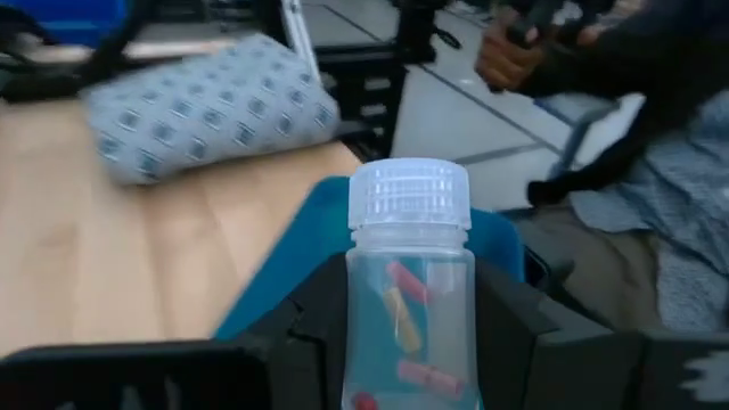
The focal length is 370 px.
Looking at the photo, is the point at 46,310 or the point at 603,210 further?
the point at 603,210

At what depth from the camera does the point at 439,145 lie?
2.092m

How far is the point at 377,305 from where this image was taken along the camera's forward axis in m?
0.083

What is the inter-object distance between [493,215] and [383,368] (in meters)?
0.160

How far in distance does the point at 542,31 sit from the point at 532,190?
47.5 cm

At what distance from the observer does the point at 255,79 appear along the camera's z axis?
0.346 m

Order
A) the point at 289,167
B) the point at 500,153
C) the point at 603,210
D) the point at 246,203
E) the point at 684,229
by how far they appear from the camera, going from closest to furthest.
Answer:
1. the point at 246,203
2. the point at 289,167
3. the point at 684,229
4. the point at 603,210
5. the point at 500,153

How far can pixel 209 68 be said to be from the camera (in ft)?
1.179

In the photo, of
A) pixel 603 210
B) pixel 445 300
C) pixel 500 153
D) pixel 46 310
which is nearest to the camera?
pixel 445 300

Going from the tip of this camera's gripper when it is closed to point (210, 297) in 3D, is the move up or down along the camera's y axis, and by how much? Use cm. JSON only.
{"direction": "down", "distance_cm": 3.8}

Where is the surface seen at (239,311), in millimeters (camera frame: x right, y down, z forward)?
(-54, 43, 154)

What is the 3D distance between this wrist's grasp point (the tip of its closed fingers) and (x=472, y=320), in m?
0.028

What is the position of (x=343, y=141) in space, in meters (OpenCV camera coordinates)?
(-0.026, -0.073, 0.404)

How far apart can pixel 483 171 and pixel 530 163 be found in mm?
317

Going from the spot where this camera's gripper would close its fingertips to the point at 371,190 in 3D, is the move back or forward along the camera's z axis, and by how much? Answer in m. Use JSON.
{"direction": "back", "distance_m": 0.019}

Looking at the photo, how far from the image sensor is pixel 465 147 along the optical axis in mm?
2095

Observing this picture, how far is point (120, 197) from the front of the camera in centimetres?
29.9

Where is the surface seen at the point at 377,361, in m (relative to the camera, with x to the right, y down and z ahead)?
(0.002, 0.034, 0.081)

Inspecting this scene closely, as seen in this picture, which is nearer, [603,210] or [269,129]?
[269,129]

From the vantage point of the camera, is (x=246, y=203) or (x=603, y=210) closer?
(x=246, y=203)

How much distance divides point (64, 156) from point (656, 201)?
769 millimetres

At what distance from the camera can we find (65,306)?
0.722ft

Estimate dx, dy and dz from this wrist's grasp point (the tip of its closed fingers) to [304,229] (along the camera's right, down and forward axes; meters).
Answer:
(-0.048, -0.006, 0.113)

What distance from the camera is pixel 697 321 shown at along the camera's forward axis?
0.443 m

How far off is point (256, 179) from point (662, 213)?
1.932ft

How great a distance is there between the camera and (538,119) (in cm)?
247.7
